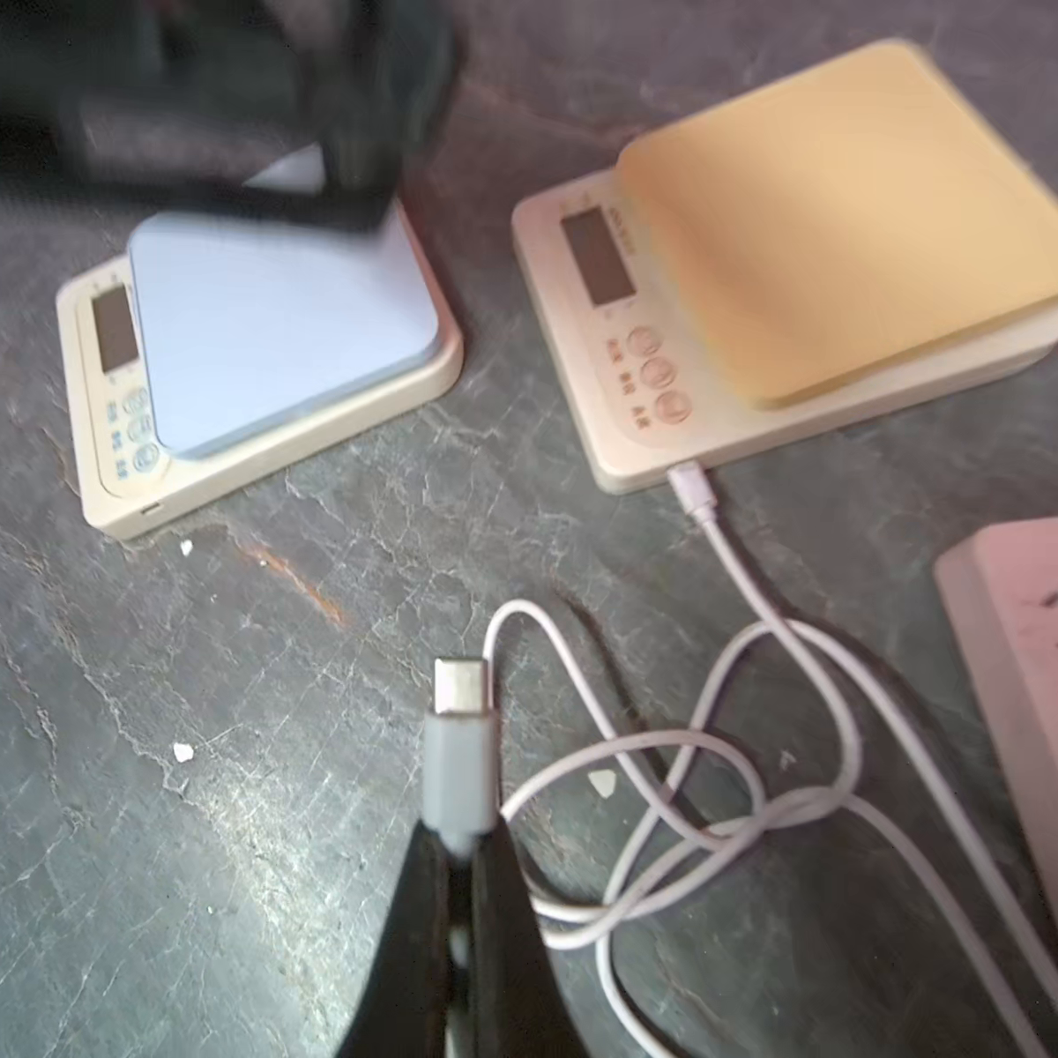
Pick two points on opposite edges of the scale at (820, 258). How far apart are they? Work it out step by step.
Actual size ≈ 13.4 cm
Edges: (751, 93), (867, 418)
Size in the image = √((867 − 751)² + (418 − 93)²) = 345 px
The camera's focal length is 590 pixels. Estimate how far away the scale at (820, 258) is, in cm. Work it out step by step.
Depth = focal length × actual size / size in the image = 590 × 13.4 / 345 = 22.9 cm
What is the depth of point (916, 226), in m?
0.213
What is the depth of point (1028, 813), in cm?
17.4
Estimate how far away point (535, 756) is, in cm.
20.9
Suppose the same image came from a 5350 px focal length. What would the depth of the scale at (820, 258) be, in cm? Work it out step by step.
Depth = focal length × actual size / size in the image = 5350 × 13.4 / 345 = 207.8 cm
